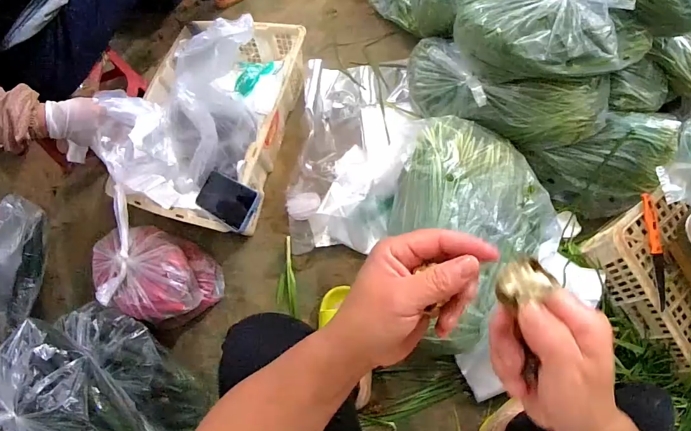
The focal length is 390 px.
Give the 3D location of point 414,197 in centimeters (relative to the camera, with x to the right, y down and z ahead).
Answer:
(11.7, -3.1, 65.8)

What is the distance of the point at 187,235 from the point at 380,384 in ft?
1.588

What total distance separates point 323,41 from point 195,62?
1.562ft

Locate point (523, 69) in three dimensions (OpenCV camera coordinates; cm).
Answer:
(30.8, -25.7, 59.9)

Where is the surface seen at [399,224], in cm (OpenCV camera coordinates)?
(9.6, 1.5, 68.9)

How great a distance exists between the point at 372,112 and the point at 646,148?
0.607 m

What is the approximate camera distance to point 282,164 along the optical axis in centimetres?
84.5

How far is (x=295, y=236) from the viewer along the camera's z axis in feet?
2.640

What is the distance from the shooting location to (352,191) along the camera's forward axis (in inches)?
28.70

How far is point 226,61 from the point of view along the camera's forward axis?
680 mm

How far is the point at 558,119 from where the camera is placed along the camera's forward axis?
0.616 meters

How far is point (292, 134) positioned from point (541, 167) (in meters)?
0.544

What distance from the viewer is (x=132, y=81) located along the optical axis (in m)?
0.944

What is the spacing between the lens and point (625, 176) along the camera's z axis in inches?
25.39

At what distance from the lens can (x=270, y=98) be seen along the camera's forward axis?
2.411ft

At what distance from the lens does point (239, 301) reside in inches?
30.33

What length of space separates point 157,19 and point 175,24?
0.068 m

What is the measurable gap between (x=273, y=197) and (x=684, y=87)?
1.011 metres

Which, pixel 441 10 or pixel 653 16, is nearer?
pixel 653 16
